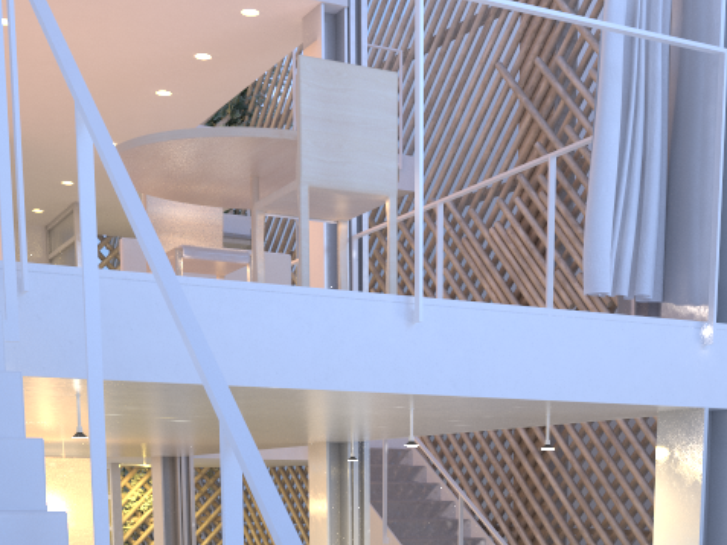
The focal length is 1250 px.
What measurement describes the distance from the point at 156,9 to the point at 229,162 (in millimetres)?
1858

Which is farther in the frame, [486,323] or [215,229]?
[215,229]

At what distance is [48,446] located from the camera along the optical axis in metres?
4.76

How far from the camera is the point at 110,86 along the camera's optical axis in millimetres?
5267

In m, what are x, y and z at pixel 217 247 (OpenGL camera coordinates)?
(-0.36, 0.05, -3.32)

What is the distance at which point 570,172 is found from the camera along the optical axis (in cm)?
587

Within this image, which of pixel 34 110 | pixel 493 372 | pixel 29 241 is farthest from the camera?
pixel 29 241

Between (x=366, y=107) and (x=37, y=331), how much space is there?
777 millimetres

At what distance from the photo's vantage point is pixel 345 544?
421 centimetres

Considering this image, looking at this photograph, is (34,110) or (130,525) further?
(130,525)

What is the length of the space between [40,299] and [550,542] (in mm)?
4132

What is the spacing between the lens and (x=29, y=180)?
6.71m

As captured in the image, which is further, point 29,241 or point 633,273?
point 29,241

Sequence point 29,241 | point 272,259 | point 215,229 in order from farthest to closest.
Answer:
point 29,241
point 272,259
point 215,229

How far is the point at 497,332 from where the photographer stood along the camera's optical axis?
236 centimetres

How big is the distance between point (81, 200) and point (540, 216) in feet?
15.3

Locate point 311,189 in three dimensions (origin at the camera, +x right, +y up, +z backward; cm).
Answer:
(-9, 13, -242)

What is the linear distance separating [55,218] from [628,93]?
5297 millimetres

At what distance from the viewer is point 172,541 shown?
19.3 ft

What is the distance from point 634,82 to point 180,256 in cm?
105

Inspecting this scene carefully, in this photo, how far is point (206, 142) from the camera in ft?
8.67

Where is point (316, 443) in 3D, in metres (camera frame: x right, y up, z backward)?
(-0.16, -0.55, -4.27)

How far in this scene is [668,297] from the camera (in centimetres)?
270
